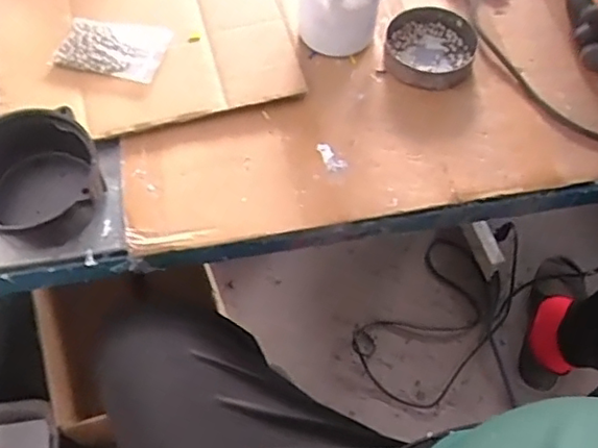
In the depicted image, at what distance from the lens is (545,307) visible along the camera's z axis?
3.542 feet

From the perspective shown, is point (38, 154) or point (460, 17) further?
point (460, 17)

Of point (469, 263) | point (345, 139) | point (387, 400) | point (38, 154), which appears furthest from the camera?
point (469, 263)

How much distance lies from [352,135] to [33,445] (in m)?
0.666

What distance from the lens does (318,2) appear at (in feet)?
2.193

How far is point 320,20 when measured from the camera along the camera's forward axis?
2.286ft

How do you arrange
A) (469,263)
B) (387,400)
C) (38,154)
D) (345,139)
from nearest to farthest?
(38,154)
(345,139)
(387,400)
(469,263)

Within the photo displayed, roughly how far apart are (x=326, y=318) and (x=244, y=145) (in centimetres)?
58.7

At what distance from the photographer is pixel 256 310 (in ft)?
3.838

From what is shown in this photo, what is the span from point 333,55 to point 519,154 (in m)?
0.250

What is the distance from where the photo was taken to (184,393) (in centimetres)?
56.0

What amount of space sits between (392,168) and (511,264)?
0.688m

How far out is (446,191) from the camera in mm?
646

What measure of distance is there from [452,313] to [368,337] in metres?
0.174

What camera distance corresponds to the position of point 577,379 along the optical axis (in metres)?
1.007

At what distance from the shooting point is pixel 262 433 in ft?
1.856

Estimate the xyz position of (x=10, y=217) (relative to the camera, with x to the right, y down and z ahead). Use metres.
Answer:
(-0.276, -0.007, 0.604)

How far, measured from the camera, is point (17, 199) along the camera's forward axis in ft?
2.007

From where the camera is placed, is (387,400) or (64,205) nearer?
(64,205)

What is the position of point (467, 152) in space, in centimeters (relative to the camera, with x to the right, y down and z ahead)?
(17.9, -7.6, 66.4)

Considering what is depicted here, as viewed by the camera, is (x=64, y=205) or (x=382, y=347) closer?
(x=64, y=205)

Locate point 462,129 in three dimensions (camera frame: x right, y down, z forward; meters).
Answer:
(0.183, -0.106, 0.695)

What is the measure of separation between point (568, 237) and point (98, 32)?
91.0cm
